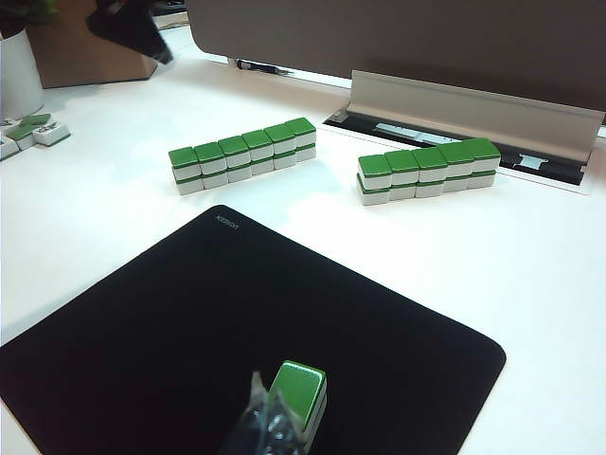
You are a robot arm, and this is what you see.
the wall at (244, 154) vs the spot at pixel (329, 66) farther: spot at pixel (329, 66)
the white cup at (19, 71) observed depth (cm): 73.4
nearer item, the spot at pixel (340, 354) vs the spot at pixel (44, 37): spot at pixel (340, 354)
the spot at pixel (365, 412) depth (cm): 32.4
